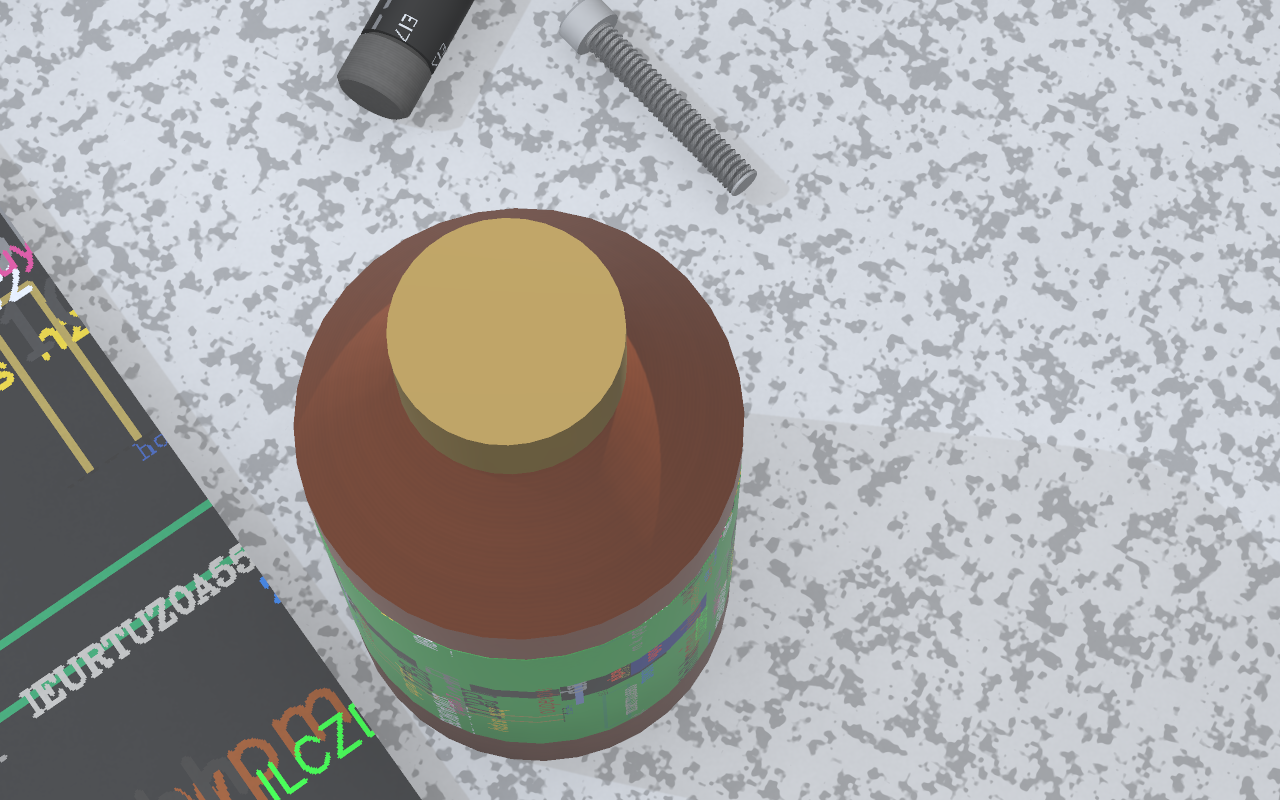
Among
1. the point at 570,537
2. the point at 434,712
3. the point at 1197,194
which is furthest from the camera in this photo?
the point at 1197,194

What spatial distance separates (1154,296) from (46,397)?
0.184 metres

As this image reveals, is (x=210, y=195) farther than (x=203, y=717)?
Yes

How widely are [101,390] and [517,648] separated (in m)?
0.115

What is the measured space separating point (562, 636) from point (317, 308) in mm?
123

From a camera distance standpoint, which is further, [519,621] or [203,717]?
[203,717]

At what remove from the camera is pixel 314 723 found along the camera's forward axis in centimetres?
49.1

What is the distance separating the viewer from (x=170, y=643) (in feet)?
1.622

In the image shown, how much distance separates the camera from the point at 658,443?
0.411 m

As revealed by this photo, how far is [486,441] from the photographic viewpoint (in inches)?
15.21

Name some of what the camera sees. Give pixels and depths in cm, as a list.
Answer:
- bottle (526, 477): 40.2 cm

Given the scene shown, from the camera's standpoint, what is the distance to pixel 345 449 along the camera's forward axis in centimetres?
41.6

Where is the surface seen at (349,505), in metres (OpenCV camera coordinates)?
(-0.039, 0.014, 0.417)

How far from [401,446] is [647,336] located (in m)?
0.036

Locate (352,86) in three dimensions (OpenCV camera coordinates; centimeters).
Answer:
(-4.8, -5.3, 52.5)

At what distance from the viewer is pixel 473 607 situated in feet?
1.362

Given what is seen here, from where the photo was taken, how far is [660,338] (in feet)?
1.363

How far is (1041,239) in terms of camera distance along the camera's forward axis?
527mm
